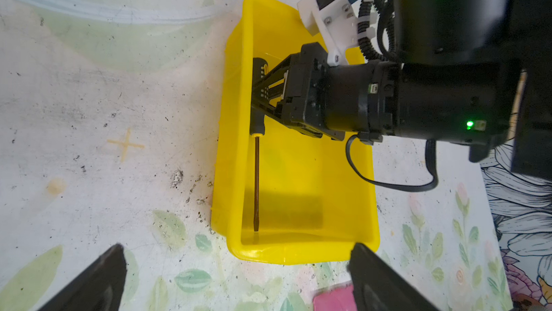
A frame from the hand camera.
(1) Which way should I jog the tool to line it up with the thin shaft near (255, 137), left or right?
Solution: Right
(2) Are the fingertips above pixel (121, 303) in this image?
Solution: Yes
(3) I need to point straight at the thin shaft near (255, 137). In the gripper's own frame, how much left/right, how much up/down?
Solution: 1.6 cm right / 4.4 cm down
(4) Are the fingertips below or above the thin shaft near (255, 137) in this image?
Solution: Below
